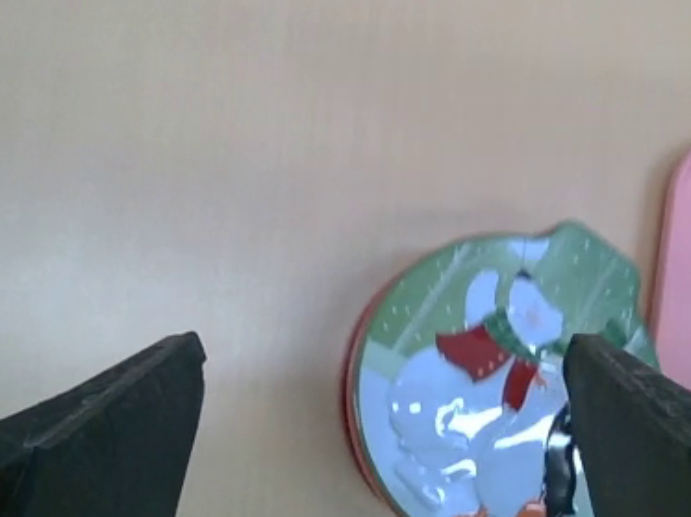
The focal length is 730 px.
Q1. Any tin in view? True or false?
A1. true

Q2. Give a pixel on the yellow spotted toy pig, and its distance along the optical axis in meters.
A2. no yellow spotted toy pig visible

